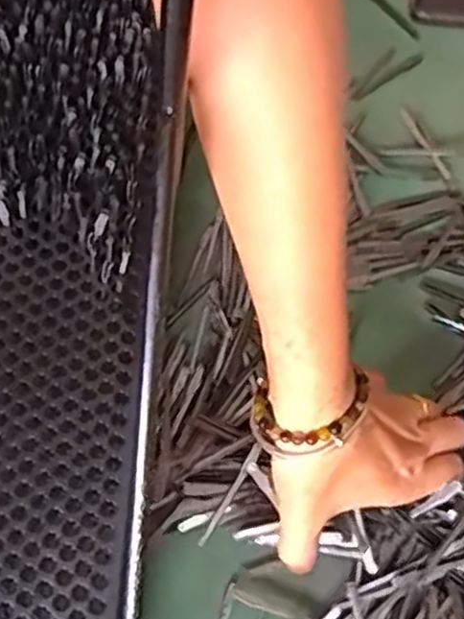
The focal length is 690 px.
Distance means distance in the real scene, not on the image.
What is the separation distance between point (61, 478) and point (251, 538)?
4.83 inches

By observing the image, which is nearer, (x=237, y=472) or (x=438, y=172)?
(x=237, y=472)

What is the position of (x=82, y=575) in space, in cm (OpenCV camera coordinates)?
(-7.2, 12.9, 31.3)

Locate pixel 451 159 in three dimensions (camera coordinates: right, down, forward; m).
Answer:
(0.153, -0.103, 0.528)

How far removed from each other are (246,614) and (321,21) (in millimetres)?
295

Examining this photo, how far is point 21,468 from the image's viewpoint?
331 millimetres

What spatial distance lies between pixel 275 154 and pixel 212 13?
0.053 meters

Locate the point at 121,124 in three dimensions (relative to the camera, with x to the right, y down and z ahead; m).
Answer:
(-0.066, -0.106, 0.415)

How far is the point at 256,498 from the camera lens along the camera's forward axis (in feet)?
1.284

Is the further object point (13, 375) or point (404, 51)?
point (404, 51)

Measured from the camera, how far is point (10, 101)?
0.410 m

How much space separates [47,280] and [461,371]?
0.270 meters

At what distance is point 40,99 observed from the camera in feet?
1.358

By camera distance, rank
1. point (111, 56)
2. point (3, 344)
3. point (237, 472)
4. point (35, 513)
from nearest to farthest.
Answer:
1. point (35, 513)
2. point (3, 344)
3. point (237, 472)
4. point (111, 56)

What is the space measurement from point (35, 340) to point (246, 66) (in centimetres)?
18.4

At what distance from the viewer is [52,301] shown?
377 mm

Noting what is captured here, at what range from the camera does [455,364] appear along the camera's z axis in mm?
463

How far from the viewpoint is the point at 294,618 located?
375 millimetres

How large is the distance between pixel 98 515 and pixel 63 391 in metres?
0.069

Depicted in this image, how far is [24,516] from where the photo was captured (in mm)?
320

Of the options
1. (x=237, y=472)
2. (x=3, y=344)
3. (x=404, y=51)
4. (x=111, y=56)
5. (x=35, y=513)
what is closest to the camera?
(x=35, y=513)

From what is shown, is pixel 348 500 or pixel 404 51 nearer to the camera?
pixel 348 500

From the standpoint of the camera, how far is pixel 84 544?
0.318 m
